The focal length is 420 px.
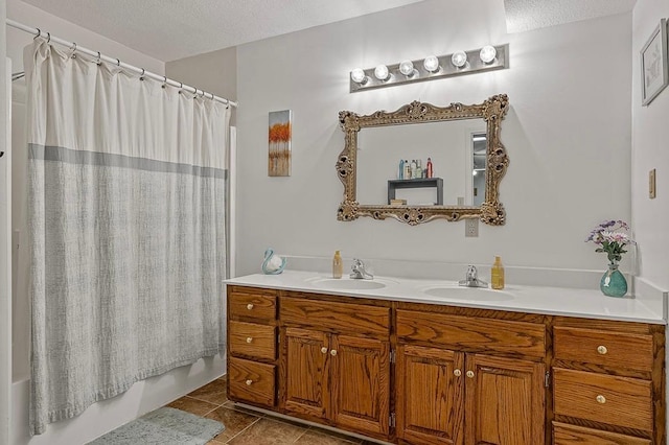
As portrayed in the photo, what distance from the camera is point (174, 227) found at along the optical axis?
2.78 metres

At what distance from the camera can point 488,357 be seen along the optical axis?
1919 millimetres

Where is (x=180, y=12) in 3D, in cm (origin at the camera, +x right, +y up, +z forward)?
(-101, 138, 277)

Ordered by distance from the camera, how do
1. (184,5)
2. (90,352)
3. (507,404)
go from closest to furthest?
(507,404)
(90,352)
(184,5)

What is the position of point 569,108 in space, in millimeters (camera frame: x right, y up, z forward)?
(1271, 620, 2289)

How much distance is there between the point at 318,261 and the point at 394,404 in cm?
114

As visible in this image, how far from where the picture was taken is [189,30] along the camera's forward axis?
3.05m

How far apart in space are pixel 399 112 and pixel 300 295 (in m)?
1.30

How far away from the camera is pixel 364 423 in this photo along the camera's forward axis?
2.20m

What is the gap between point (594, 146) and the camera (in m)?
2.24

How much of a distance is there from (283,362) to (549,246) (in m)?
1.63

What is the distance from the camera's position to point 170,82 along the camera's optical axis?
2707 mm

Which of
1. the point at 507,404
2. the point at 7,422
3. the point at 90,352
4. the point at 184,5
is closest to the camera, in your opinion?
the point at 7,422

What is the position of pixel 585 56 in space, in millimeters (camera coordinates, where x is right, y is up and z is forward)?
(1341, 884, 2254)

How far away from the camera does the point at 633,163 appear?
2.12 metres

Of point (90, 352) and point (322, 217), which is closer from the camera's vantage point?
point (90, 352)

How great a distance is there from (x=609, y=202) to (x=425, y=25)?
4.87ft

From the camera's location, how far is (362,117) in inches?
110

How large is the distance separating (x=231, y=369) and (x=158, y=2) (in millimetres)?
2343

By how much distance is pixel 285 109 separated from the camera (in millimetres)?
3123

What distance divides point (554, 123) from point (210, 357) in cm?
274

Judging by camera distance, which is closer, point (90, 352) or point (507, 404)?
point (507, 404)

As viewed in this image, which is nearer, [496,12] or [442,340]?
[442,340]
